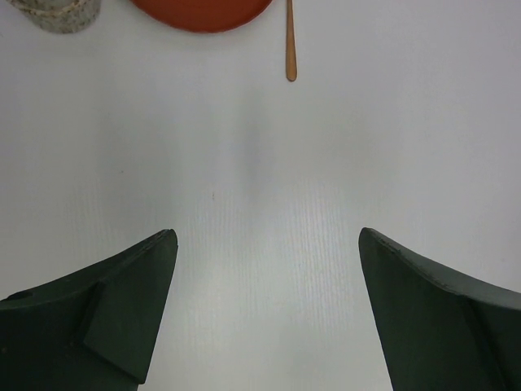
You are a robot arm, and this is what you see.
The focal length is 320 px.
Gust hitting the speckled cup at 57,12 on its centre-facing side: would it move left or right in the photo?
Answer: Left
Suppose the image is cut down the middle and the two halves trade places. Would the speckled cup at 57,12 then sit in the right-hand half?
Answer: Yes
